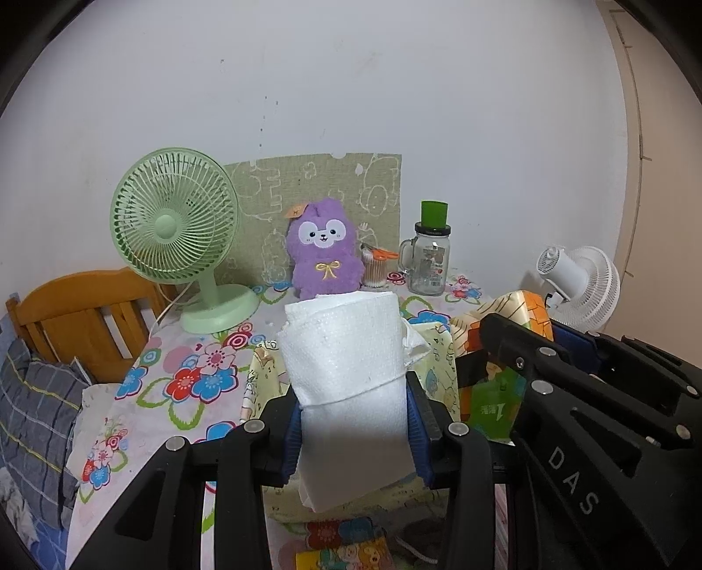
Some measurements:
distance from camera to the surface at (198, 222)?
Looks like 12.7 in.
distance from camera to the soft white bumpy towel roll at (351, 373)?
Looks like 3.6 in.
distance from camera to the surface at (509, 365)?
Looks like 3.9 in.
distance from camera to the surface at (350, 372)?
Looks like 3.6 in.
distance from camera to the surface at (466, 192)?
Looks like 23.3 in.
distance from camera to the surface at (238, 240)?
Looks like 21.8 in.
